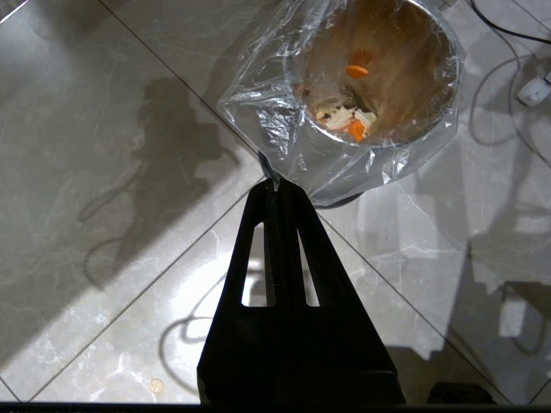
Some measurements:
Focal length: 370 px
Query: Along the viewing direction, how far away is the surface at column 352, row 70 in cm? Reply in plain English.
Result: Estimated at 59.0 cm.
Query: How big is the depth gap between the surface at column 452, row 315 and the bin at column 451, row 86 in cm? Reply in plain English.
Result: 26.4 cm farther.
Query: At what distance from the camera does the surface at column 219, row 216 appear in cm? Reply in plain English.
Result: It's roughly 69.0 cm from the lens.
